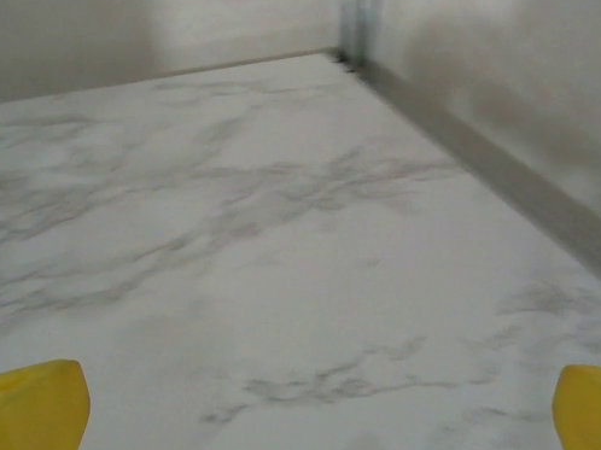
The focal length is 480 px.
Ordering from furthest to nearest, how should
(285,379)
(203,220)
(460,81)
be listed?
(460,81)
(203,220)
(285,379)

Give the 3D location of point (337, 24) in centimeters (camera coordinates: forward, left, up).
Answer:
(51.3, -4.1, 22.1)

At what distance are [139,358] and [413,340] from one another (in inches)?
4.70

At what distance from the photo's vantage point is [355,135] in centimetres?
35.6

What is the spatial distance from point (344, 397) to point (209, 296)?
83 millimetres

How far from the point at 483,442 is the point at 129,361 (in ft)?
0.478

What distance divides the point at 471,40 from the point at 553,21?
0.082 metres

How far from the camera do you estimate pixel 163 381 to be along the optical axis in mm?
199

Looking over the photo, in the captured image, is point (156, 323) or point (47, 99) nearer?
point (156, 323)

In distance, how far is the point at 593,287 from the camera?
233mm

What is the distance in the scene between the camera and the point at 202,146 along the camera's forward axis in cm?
34.5

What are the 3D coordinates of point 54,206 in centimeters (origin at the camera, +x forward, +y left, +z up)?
(29.1, 14.8, 1.1)

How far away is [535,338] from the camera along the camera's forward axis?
8.29 inches

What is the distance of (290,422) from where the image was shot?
18.4 cm

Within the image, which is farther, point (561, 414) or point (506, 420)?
point (506, 420)

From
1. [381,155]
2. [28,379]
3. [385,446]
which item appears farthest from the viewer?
[381,155]

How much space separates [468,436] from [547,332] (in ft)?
0.222

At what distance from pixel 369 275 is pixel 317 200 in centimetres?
6.9

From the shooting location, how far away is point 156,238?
268 mm

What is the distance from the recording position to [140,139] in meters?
0.354

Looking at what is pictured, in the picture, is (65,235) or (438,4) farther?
(438,4)

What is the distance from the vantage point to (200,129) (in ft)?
1.197

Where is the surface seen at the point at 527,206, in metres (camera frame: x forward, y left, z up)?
(0.287, -0.140, 0.011)
